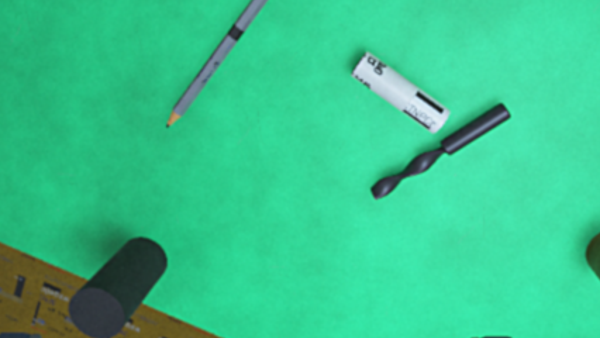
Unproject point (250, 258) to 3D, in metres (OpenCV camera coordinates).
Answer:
(-0.037, 0.067, 0.422)

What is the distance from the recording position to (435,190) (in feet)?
1.275

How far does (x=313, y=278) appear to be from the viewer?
42.0 cm

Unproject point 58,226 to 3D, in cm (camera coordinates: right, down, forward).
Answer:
(-18.3, 4.3, 43.5)

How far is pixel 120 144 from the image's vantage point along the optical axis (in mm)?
409

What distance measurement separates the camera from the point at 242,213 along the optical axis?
0.412 meters

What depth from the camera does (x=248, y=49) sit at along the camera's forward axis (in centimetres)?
37.7

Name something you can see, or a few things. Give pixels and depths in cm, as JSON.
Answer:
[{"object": "pencil", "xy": [233, 35], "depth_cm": 36.8}, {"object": "cylinder", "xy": [117, 289], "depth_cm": 36.2}, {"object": "battery", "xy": [400, 92], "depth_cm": 35.4}]

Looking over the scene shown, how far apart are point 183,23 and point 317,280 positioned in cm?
20.4

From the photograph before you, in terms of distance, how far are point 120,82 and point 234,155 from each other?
3.62 inches

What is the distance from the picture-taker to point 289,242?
16.32 inches

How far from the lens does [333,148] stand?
1.277ft

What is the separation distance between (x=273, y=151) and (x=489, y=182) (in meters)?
0.148

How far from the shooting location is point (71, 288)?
1.336 metres
